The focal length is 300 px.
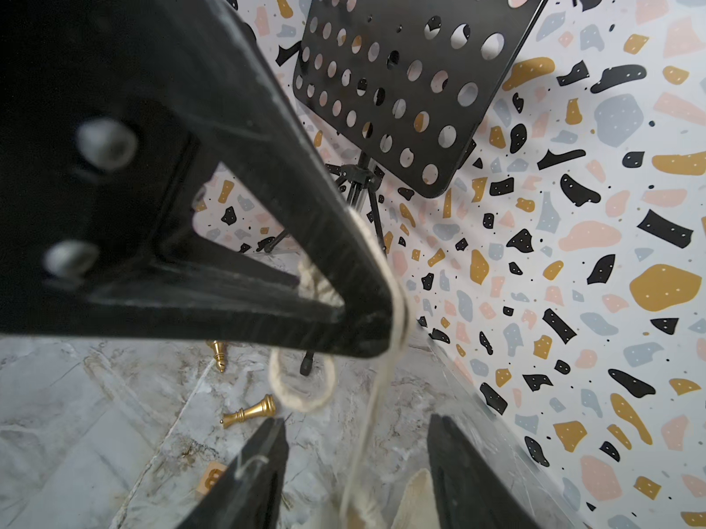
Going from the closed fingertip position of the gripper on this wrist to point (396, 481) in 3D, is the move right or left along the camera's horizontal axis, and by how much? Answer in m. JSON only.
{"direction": "right", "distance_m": 0.059}

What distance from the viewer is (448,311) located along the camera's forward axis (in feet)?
2.07

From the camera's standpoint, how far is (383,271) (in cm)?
6.8

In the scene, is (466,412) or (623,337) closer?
(623,337)

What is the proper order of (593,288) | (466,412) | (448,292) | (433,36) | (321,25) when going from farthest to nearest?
1. (448,292)
2. (466,412)
3. (321,25)
4. (593,288)
5. (433,36)

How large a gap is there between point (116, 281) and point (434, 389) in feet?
1.87

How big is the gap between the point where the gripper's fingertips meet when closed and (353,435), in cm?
39.2

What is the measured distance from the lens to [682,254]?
359 mm

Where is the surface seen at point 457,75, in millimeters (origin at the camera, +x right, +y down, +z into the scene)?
(115, -193, 320)

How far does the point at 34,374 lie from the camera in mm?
380

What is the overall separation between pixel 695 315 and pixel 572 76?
339 millimetres

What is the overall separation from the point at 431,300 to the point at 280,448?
0.61 meters

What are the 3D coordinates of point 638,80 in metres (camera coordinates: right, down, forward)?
(0.369, -0.221, 0.373)

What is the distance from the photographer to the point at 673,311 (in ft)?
1.22

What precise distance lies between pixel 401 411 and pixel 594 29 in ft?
1.96

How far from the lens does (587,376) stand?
0.45 m

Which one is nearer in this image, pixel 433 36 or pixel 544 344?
pixel 433 36

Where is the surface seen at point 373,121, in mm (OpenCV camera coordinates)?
(29, -190, 420)

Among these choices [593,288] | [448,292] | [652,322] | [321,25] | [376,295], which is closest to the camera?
[376,295]

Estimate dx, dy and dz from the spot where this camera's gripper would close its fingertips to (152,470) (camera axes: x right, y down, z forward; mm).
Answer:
(-232, 169, 249)

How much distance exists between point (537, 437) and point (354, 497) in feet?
1.14

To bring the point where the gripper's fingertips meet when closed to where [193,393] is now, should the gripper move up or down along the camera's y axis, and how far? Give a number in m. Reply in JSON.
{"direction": "down", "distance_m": 0.117}

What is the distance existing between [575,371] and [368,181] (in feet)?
1.43

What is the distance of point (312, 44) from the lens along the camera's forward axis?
51.3 centimetres

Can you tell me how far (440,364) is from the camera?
597 mm

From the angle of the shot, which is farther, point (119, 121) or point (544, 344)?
point (544, 344)

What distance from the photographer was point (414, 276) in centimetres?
69.4
